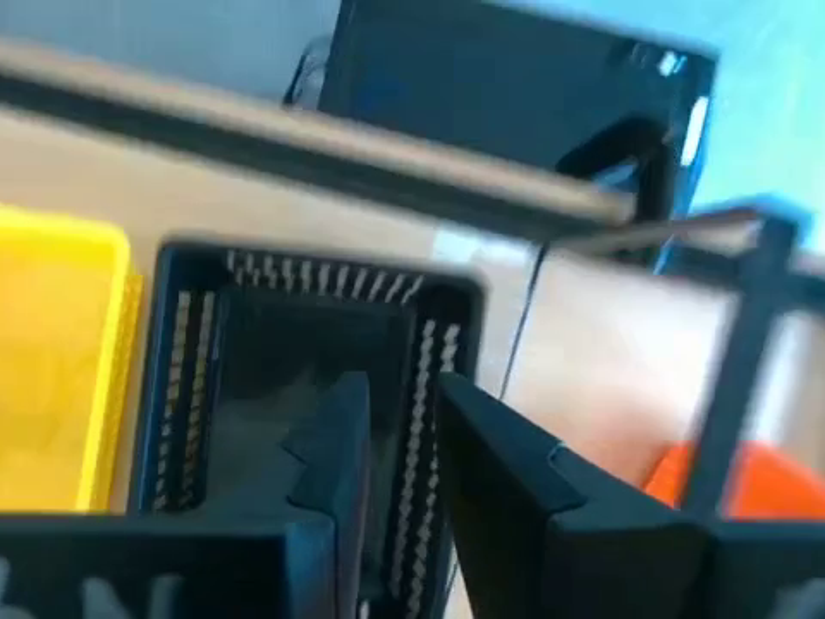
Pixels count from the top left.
Getting the fingertips onto the orange basket at x=781, y=492 requires moving 185 mm to the right, 107 mm down and 105 mm forward.
In this image, the black basket at x=277, y=318 sits on the gripper's left.
Looking down the gripper's axis, the fingertips are behind the black basket at x=277, y=318 by 137 mm.
